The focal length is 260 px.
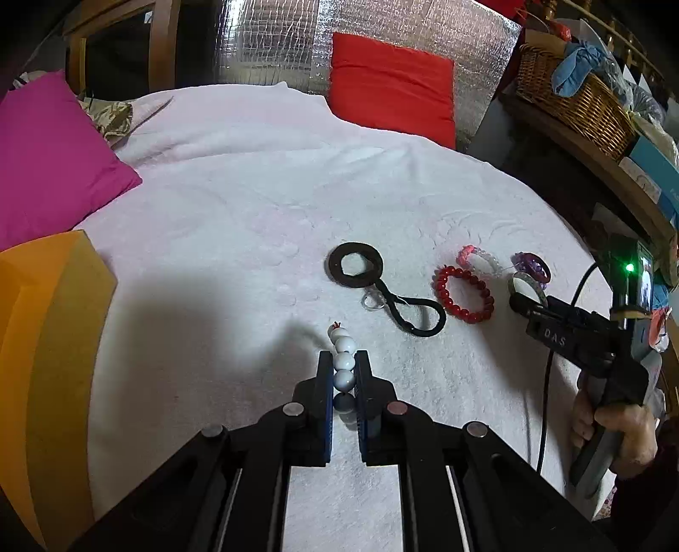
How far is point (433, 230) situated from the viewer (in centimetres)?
27.6

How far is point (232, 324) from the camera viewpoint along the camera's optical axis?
0.553ft

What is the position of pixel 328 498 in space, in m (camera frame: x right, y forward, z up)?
(-0.006, 0.113, -0.116)

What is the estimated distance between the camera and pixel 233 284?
188 millimetres

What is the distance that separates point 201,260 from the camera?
0.20 meters

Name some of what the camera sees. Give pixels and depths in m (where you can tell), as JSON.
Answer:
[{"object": "pink cushion", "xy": [47, 157]}, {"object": "white cloth", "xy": [255, 212], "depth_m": 0.243}, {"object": "white bead bracelet", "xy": [345, 343]}, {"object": "orange foam block", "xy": [51, 340]}, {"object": "red cushion", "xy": [391, 85], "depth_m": 0.552}, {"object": "foil sheet", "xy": [263, 43]}]

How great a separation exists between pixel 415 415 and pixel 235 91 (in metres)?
0.57

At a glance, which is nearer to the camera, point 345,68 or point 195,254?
point 195,254

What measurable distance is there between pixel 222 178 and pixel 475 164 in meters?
0.56

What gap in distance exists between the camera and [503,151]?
0.85 metres

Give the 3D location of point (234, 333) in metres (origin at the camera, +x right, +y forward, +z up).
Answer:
(-0.070, 0.165, -0.028)

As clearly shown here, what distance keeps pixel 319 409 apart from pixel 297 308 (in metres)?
0.12

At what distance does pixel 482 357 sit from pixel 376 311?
3.90 inches

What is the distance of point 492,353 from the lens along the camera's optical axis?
0.19m

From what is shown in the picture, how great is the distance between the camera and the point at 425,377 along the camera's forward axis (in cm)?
17.1

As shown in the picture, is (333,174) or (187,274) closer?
(187,274)

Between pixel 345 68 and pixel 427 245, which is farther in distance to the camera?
pixel 345 68

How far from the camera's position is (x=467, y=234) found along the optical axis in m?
0.29
